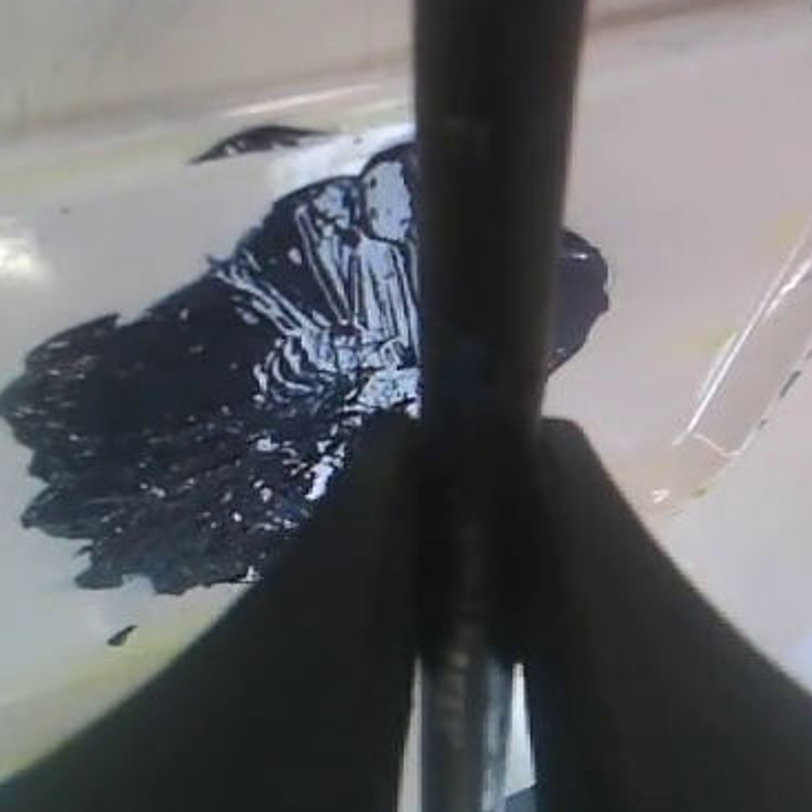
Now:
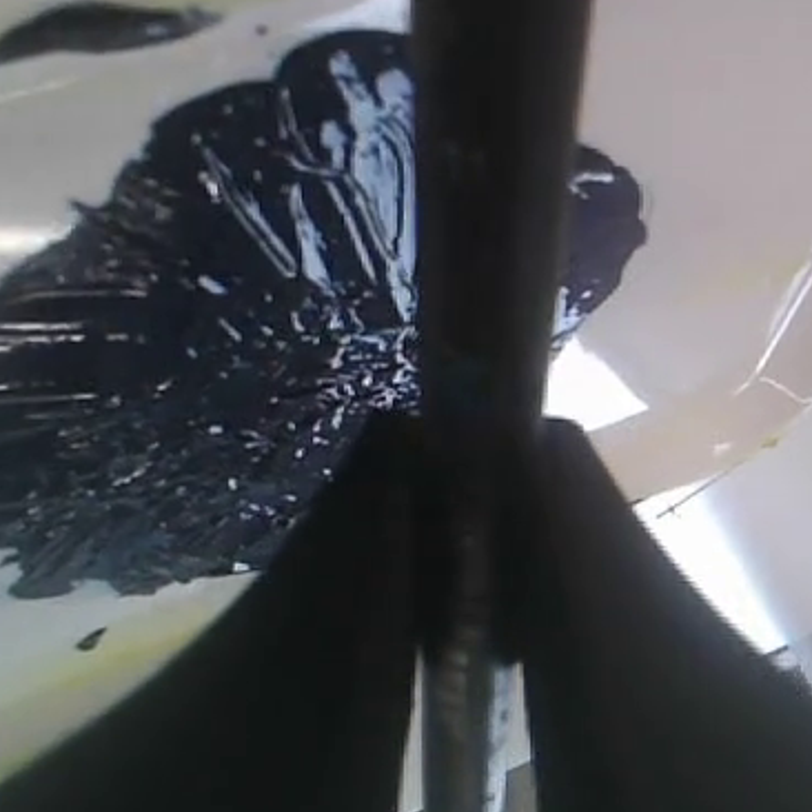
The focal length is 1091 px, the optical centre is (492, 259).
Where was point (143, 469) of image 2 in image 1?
[204, 476]
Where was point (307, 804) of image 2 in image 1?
on the gripper
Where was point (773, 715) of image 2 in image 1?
on the gripper
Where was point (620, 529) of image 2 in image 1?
on the gripper
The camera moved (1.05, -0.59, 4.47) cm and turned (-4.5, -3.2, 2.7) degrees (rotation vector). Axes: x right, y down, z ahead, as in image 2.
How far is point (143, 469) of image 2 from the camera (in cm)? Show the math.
Same point in image 1: (204, 476)
Lens distortion: small
Without the rotation = (204, 476) rotated by (4.5, 3.2, -2.7) degrees = (280, 397)
Shift in x = 280 - 143 = 137 px
Pixels from centre = 280 - 492 = -212 px
Depth = (focal length × move right - pixels from centre × move ahead) / shift = (1091 × 1.05 - (-212) × 4.47) / 137 = (1145.55 - (-947.64)) / 137 = 2093.19 / 137 = 15.3 cm
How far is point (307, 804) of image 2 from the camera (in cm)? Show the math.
Same point in image 1: it moves with the camera, so can't triangulate
Estimated depth ≈ 5.9 cm
